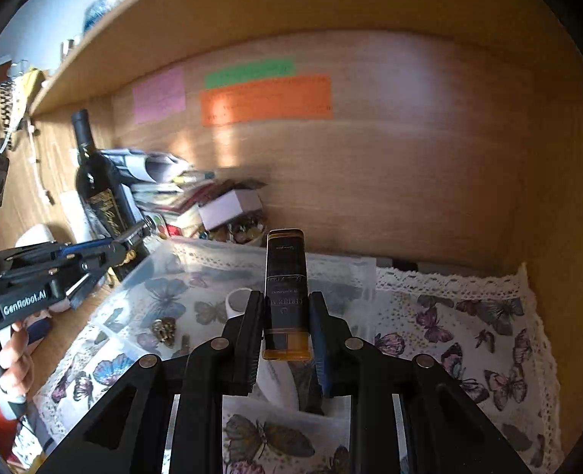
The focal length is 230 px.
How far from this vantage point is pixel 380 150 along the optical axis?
0.284 m

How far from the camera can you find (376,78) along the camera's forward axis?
9.21 inches

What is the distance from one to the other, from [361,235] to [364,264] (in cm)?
14.3

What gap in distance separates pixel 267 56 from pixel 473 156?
1.022 feet

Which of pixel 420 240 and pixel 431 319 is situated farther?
pixel 420 240

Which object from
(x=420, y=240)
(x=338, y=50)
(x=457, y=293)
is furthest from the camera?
(x=420, y=240)

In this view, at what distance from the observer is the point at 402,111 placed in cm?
24.7

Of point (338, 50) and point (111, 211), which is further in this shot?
point (111, 211)

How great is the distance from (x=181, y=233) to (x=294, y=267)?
255 millimetres

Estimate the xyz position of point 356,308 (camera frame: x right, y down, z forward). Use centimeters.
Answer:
(7.8, 8.4, 26.3)

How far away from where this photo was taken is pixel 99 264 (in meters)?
0.126

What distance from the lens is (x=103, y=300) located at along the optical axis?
0.954 feet

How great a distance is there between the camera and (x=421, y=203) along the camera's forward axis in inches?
11.79

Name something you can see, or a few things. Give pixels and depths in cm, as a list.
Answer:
- butterfly-print cloth [461,333]: 20.4 cm
- small brass trinket [164,329]: 21.7 cm

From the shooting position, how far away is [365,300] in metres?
0.271

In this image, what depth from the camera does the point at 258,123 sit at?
12.30 inches

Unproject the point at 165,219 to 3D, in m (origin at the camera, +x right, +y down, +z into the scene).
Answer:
(-0.185, -0.027, 0.313)

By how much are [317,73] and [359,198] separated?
7.31 inches
